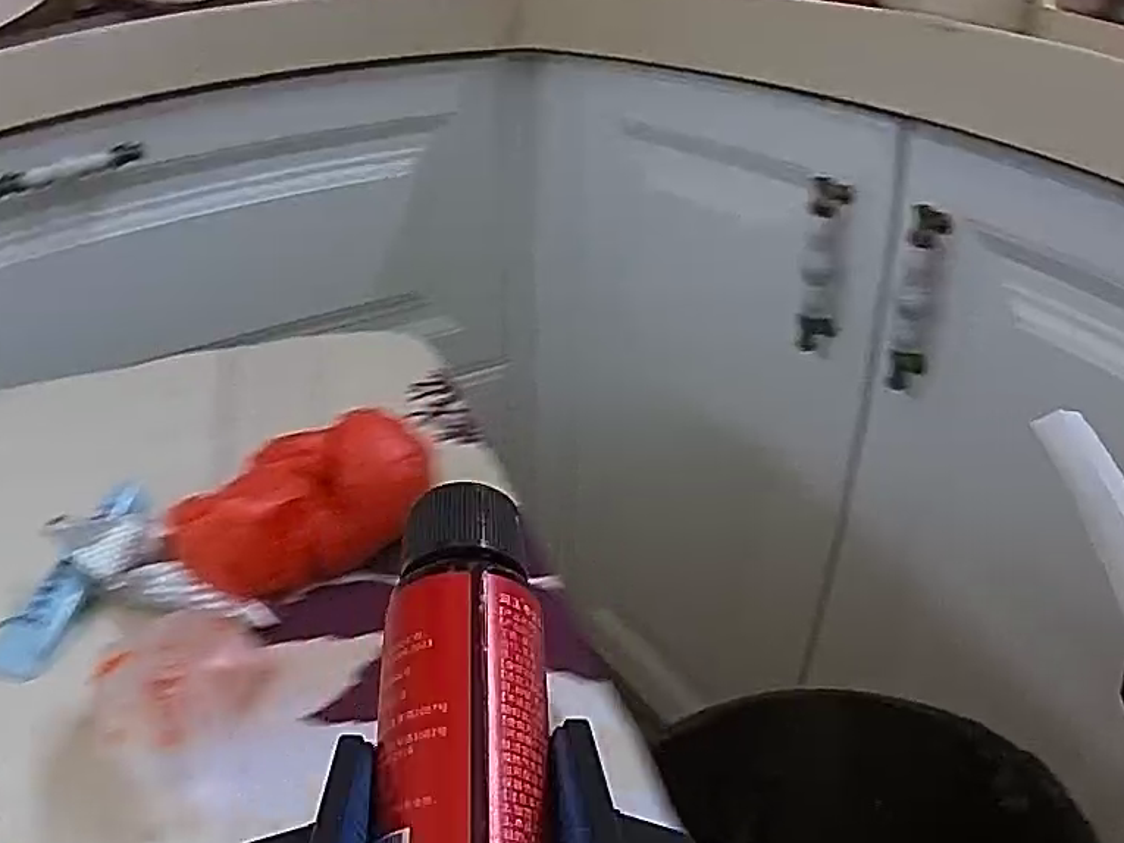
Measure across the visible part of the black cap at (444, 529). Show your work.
Physical span ≈ 1.7 cm
Opposite edges: (404, 529), (520, 529)
Apparent span = 520 - 404 = 116 px
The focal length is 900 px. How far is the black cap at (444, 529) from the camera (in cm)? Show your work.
Distance = focal length * physical span / apparent span = 900 * 1.7 / 116 = 13.2 cm
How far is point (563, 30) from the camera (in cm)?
65.6
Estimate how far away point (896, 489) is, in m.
0.553
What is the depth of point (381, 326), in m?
0.805
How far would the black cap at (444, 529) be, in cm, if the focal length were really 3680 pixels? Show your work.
Distance = focal length * physical span / apparent span = 3680 * 1.7 / 116 = 53.9 cm
